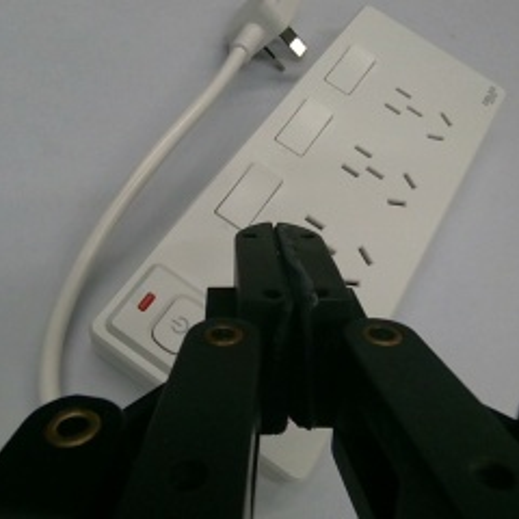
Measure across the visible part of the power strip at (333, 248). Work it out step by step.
Actual span ≈ 8.5 cm
Endpoints: (229, 160), (398, 302)
Apparent span = sqrt((398 - 229)^2 + (302 - 160)^2) = 221 px
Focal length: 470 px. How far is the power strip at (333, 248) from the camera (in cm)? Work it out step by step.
Distance from the camera = focal length * actual span / apparent span = 470 * 8.5 / 221 = 18.1 cm
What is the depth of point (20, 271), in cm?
17.9
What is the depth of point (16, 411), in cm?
16.0
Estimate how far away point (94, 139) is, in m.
0.207
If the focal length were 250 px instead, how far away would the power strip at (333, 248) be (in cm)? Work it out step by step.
Distance from the camera = focal length * actual span / apparent span = 250 * 8.5 / 221 = 9.6 cm
